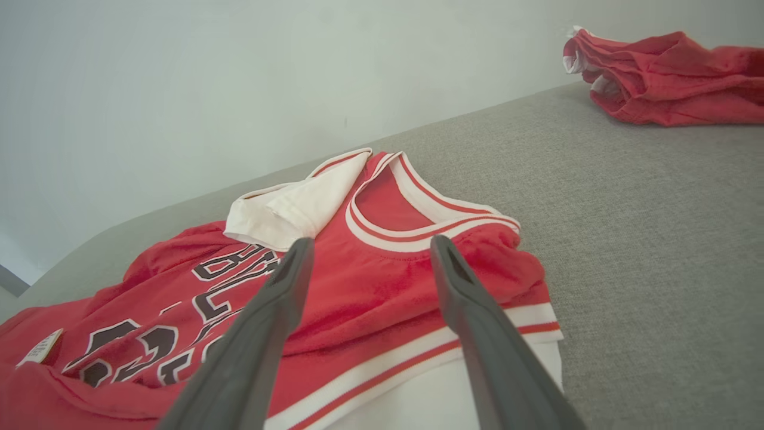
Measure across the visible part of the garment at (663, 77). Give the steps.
Actual span ≈ 6.4 cm
Edge pixels: (661, 124), (666, 34)
Apparent span = √((666 - 661)² + (124 - 34)²) = 90 px
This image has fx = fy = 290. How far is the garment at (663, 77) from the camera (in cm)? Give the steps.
Depth = focal length · actual span / apparent span = 290 · 6.4 / 90 = 20.6 cm
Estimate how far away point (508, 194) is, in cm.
21.8
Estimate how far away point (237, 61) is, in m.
0.53
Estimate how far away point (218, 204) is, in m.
0.36
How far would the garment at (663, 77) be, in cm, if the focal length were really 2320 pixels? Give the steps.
Depth = focal length · actual span / apparent span = 2320 · 6.4 / 90 = 165.0 cm
